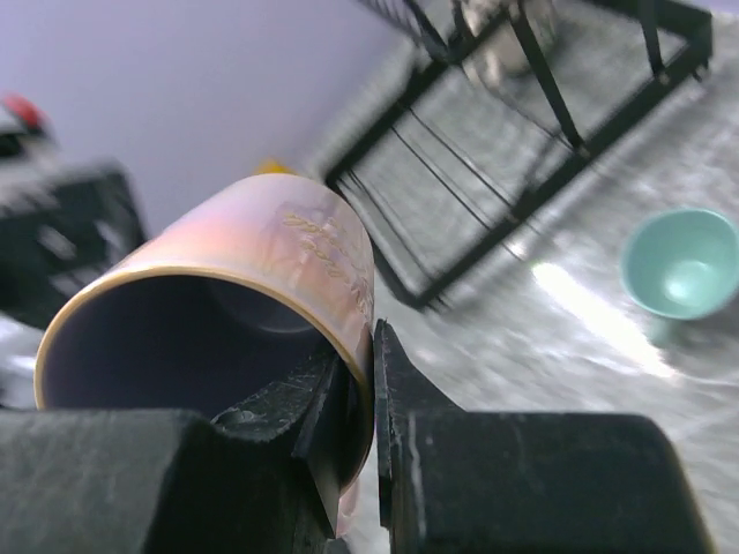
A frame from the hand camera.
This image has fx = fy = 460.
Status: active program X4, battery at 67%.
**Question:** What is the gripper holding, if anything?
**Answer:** It is holding a pink cup with a gold rim.

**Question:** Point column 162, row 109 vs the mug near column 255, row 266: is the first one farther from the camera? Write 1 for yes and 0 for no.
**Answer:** 1

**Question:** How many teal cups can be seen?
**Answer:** There is one teal cup.

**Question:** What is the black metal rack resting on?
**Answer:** A grey marbled surface.

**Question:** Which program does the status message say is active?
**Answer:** The active program is X4.

